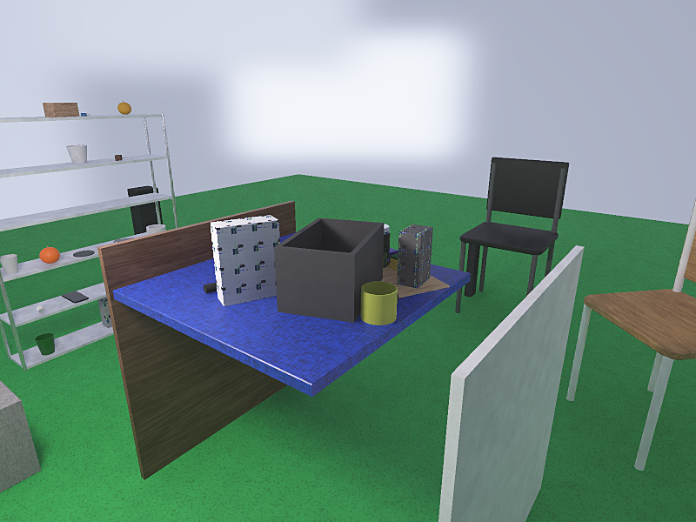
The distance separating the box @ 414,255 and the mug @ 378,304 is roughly 0.26 metres.
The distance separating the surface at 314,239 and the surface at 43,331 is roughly 1.96 metres.
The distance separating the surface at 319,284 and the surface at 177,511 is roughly 0.88 metres.
